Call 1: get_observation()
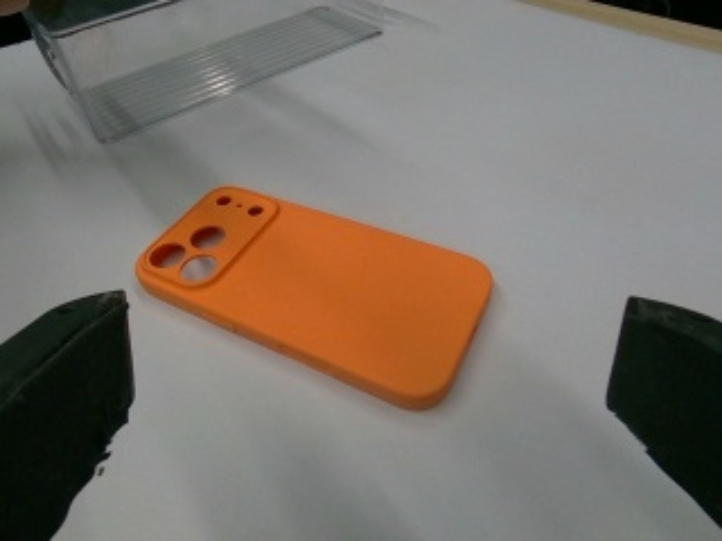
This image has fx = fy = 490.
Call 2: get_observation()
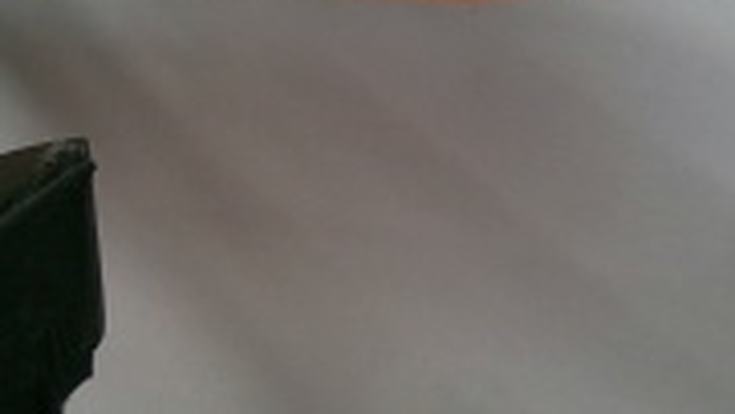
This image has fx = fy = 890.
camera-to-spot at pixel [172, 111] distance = 21 centimetres.
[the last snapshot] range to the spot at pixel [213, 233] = 19 centimetres.
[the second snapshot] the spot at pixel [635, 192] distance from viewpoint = 18 centimetres.
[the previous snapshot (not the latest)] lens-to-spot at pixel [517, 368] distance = 19 centimetres.
